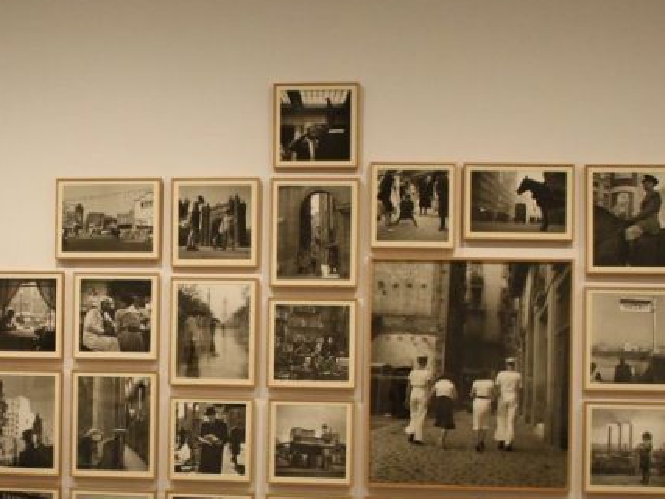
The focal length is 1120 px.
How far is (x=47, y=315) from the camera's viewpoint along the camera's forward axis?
24.2 feet

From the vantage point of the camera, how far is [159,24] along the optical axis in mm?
7616

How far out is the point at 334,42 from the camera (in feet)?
24.9

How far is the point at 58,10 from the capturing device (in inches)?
301

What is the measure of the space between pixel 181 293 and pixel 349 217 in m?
1.22

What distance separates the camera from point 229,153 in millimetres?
7503

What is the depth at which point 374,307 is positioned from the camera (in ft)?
24.1

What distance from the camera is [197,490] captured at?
727 centimetres

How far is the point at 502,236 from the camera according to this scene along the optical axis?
7.43m

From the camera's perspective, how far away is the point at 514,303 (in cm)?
739

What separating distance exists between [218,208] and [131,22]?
4.67 feet

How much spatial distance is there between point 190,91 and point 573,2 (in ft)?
8.38

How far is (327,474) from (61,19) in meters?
3.58

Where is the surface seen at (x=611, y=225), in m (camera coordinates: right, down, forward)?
(1.75, -0.14, 7.43)

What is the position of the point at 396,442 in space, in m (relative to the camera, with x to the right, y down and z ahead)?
(0.41, 1.25, 7.27)

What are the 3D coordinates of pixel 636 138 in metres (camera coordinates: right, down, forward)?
(1.92, -0.70, 7.55)

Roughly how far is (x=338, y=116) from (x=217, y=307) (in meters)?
1.49

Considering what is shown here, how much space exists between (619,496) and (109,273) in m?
3.60
